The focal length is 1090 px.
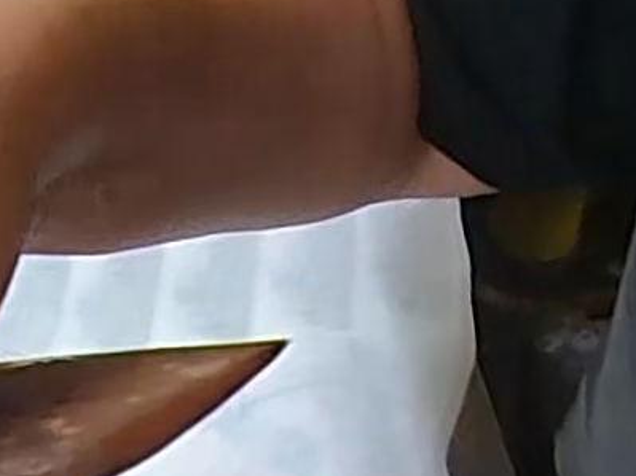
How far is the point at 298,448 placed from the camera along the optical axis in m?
0.44

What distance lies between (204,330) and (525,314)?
48.1 centimetres

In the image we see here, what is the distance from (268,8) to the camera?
27.1 cm

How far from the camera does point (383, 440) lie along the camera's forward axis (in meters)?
0.45

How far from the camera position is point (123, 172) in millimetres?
229

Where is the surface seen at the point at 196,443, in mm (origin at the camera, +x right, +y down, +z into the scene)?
(-49, 81, 439)

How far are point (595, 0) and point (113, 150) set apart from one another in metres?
0.14

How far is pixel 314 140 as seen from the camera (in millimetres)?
300

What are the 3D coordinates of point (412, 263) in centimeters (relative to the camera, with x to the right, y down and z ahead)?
(4.0, 1.0, 48.1)

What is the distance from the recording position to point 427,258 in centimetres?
48.0

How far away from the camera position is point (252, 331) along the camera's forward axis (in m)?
0.47

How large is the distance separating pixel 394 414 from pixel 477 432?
33 mm

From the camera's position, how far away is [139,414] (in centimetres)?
15.2

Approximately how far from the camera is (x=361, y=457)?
442 millimetres

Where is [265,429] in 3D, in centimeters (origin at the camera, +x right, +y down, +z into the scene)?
(-2.2, 7.6, 44.5)

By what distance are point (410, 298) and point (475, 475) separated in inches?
3.14

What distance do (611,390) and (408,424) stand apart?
16.4 centimetres
